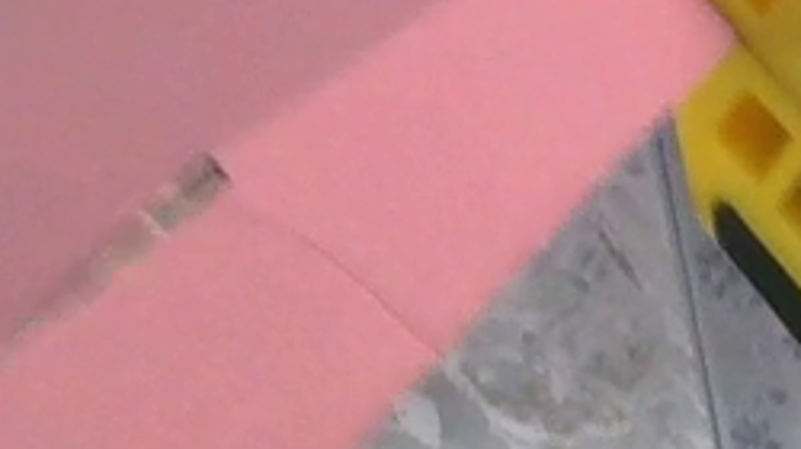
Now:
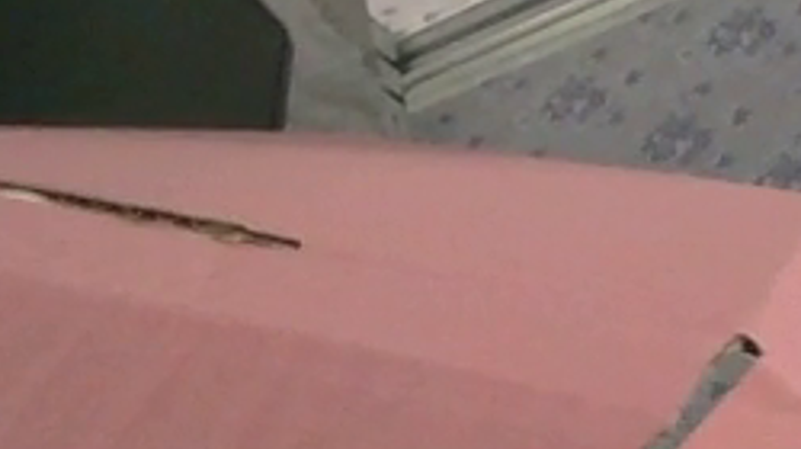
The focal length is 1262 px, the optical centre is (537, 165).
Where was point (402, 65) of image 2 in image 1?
out of view
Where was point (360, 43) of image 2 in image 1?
out of view
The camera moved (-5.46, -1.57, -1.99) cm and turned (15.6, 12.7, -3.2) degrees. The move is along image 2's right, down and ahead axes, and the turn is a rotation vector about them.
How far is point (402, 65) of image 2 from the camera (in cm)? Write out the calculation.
Same point in image 1: out of view, so can't triangulate
Depth by eye ≈ 95.0 cm
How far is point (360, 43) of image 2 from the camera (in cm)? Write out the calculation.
Same point in image 1: out of view, so can't triangulate
Depth by eye ≈ 84.3 cm
